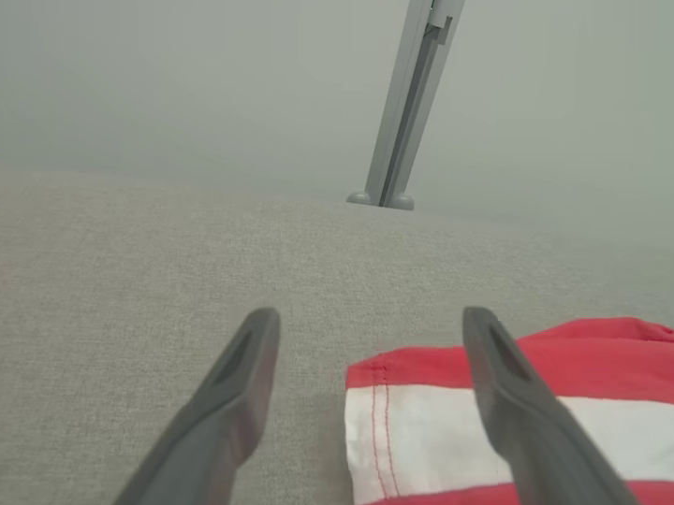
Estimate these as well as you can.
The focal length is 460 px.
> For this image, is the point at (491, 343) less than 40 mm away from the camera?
no
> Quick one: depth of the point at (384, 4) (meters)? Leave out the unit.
0.574
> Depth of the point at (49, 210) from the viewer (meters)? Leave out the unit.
0.301
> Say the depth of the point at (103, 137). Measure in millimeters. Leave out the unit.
626
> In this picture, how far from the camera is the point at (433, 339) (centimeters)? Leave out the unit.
25.0
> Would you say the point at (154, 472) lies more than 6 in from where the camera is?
no
